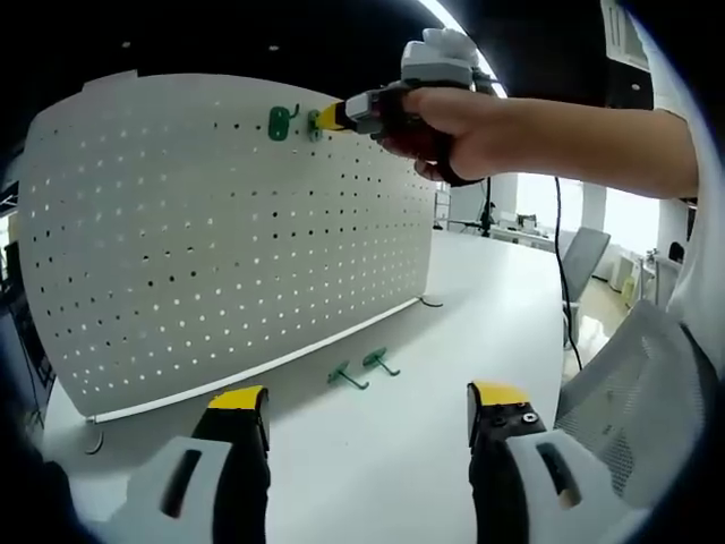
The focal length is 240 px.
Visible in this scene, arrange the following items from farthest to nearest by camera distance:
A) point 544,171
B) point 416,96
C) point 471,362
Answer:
point 471,362, point 416,96, point 544,171

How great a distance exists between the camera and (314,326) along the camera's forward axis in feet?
1.14

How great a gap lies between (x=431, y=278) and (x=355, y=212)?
44.1 centimetres

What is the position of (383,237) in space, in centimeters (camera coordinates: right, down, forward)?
(3.1, -6.8, 41.0)

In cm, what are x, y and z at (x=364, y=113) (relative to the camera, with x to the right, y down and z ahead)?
(-0.1, -15.4, 18.9)

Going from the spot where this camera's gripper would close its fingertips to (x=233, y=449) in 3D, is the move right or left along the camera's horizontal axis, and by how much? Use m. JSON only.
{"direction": "left", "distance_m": 0.039}

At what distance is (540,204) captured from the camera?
4012mm

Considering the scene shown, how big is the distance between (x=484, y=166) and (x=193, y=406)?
0.39m

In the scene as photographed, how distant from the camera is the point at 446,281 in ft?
2.30

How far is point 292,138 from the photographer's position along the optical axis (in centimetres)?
24.4

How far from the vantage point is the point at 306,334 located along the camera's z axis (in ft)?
1.11

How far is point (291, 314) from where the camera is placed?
31.2cm

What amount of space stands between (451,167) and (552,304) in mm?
606

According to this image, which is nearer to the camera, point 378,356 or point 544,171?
point 544,171

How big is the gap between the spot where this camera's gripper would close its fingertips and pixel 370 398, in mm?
172

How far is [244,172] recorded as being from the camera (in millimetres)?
217

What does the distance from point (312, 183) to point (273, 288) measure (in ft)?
0.46

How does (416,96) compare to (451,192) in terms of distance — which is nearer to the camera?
(416,96)

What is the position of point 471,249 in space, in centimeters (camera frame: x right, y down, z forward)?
(59.1, -15.0, 123.4)

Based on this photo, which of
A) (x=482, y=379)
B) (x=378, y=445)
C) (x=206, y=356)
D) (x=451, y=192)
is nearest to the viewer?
(x=378, y=445)

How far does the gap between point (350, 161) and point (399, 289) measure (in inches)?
10.79

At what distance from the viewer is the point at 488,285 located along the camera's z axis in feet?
2.24

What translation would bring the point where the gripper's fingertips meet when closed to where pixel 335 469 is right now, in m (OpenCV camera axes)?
(-0.025, 0.129, 0.044)

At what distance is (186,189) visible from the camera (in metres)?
0.18

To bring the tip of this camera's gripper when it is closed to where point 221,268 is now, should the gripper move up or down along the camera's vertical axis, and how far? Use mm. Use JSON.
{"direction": "up", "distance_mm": 60}

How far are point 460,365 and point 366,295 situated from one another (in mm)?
198

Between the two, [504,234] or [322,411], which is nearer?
[322,411]
